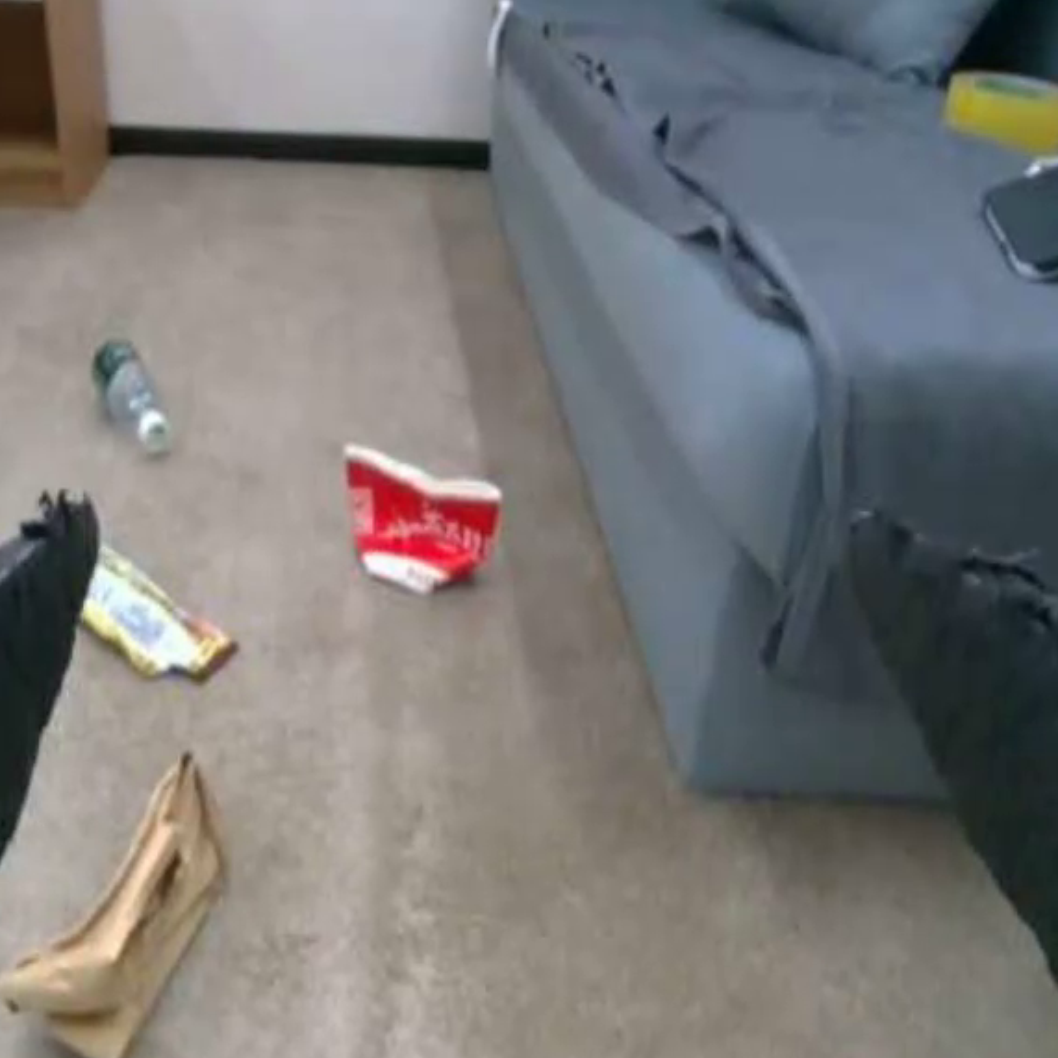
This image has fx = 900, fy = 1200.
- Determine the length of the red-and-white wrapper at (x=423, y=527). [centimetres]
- ~14.6 centimetres
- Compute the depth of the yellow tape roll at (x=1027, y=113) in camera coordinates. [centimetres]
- ~90.0 centimetres
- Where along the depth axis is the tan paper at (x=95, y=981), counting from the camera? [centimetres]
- ~51.3 centimetres
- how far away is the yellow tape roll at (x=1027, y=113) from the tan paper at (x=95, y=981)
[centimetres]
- ~102.9 centimetres
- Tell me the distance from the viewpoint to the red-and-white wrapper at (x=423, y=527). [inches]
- ~35.1 inches
